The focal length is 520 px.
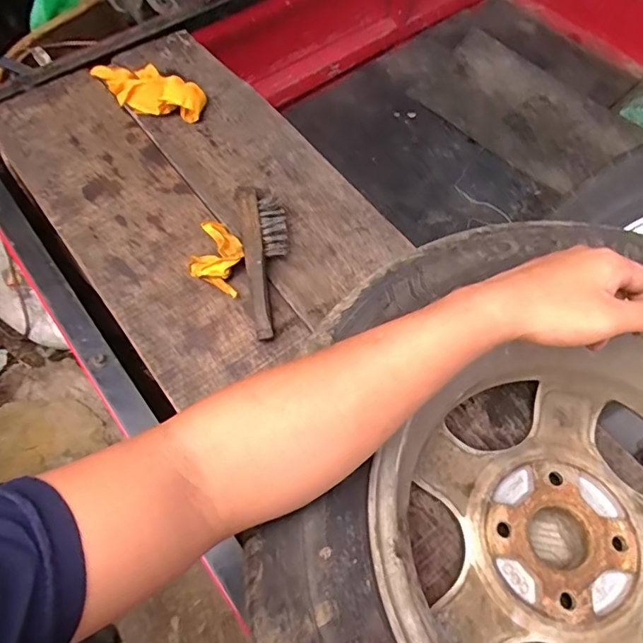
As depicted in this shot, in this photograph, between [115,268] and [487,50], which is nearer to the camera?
[115,268]

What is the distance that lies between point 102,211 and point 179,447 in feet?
1.475

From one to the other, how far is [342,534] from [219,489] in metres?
0.093

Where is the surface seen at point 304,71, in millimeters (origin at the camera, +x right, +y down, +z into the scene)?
(-39, -586, 1225)

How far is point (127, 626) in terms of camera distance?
49.07 inches

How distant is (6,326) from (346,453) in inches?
56.48

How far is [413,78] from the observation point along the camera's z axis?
1232 millimetres

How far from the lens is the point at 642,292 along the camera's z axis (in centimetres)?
36.7

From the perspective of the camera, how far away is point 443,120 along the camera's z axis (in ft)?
3.886

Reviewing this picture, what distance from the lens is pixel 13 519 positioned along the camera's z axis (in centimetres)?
24.9

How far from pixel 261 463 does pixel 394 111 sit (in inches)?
42.57

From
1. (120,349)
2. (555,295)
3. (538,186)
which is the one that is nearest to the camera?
(555,295)

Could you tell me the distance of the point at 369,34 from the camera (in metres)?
1.258

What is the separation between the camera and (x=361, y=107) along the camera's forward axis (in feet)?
3.997

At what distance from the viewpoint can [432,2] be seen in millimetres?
1319

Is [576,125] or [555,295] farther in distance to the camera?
[576,125]

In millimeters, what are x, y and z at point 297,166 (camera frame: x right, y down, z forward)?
(-32, -209, 701)

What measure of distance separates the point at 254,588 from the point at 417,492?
222mm

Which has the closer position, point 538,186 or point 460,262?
point 460,262

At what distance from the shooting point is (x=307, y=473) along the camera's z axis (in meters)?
0.313

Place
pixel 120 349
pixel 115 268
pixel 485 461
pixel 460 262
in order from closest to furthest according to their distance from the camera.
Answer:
pixel 460 262, pixel 485 461, pixel 115 268, pixel 120 349

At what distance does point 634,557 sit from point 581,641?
0.085 meters

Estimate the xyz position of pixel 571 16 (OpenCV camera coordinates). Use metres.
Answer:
(0.662, -0.808, 1.382)
